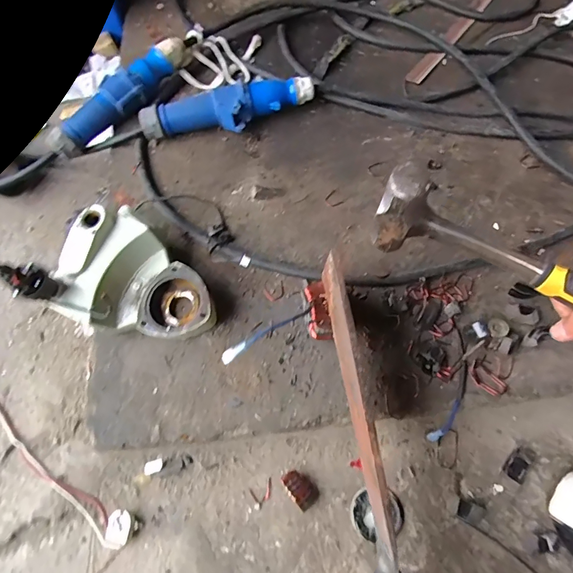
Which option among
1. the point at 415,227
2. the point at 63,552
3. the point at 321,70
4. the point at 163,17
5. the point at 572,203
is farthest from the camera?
the point at 163,17

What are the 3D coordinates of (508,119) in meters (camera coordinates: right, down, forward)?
(0.297, -0.223, 0.531)

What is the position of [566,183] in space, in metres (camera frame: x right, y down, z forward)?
(0.357, -0.131, 0.505)

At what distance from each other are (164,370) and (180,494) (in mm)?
133

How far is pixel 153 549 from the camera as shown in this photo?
15.81 inches

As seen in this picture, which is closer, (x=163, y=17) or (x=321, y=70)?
(x=321, y=70)

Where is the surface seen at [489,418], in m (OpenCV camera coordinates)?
(0.228, 0.148, 0.444)

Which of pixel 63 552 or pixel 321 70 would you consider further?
pixel 321 70

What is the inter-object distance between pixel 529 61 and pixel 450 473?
2.002ft

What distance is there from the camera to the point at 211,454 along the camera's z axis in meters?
0.437

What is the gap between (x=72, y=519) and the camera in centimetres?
42.1

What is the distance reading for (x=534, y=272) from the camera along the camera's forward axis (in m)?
0.325

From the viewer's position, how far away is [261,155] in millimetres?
558

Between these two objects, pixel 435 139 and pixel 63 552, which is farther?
pixel 435 139

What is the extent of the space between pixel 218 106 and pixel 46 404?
1.433 feet

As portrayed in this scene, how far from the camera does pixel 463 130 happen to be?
55.7 cm

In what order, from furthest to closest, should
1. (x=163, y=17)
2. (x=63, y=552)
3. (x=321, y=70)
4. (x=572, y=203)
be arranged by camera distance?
(x=163, y=17) → (x=321, y=70) → (x=572, y=203) → (x=63, y=552)

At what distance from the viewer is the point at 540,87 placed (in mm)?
590

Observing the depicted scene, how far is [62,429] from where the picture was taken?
45.8cm

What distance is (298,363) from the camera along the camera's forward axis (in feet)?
1.409

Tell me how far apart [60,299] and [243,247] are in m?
0.209

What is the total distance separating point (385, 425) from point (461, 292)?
0.175 metres

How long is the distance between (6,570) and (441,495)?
1.487 ft
